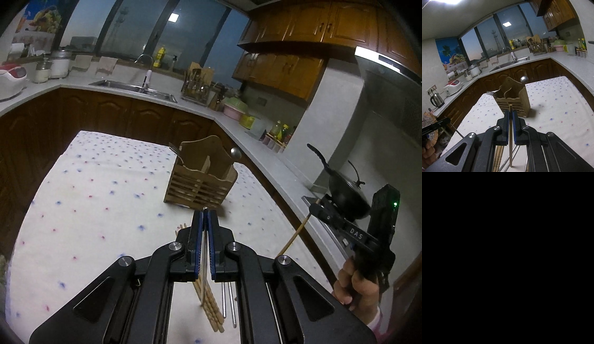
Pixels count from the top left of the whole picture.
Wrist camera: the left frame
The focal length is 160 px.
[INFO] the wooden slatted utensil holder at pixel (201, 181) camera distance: 37 cm
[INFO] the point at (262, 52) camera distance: 124 cm
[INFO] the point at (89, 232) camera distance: 24 cm
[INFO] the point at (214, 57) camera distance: 162 cm
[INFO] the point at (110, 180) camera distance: 38 cm
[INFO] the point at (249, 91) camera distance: 185 cm
